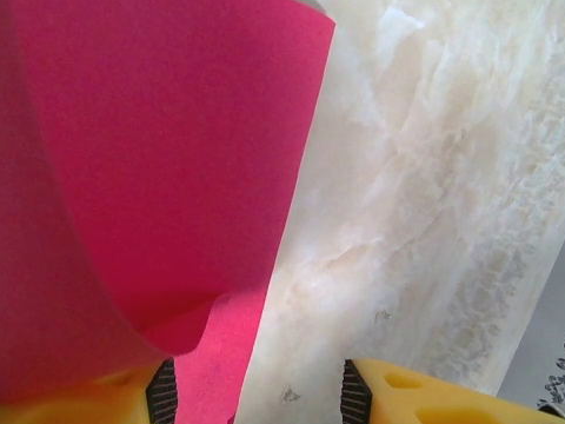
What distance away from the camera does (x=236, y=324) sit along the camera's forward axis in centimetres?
10.7

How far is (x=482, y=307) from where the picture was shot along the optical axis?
0.311 metres

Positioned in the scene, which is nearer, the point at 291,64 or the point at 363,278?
the point at 291,64

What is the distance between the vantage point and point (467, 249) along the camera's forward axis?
0.775ft

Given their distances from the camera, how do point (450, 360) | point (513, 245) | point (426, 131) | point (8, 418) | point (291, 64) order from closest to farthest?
point (8, 418)
point (291, 64)
point (426, 131)
point (450, 360)
point (513, 245)

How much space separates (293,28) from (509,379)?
2.157ft

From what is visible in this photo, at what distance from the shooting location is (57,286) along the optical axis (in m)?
0.068

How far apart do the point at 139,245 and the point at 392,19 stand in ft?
0.264

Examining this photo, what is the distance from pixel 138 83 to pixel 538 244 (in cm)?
40.7

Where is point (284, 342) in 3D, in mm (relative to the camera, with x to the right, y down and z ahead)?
(0, 36, 128)

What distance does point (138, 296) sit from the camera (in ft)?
0.265

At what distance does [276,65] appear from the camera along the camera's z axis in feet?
0.286

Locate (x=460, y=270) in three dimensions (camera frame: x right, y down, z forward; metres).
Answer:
(0.090, 0.030, 0.240)

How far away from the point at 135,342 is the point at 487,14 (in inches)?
5.78

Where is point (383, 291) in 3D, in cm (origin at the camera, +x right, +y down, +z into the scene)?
(3.6, 2.9, 17.0)

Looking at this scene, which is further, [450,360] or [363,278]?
[450,360]

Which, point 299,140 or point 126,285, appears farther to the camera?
point 299,140

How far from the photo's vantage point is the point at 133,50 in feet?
0.212

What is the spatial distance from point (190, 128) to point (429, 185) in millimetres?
112

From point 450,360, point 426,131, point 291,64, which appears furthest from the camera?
point 450,360

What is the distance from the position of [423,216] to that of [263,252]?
0.292 feet

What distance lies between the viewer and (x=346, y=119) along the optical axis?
113 millimetres

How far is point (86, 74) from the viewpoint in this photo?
0.061m
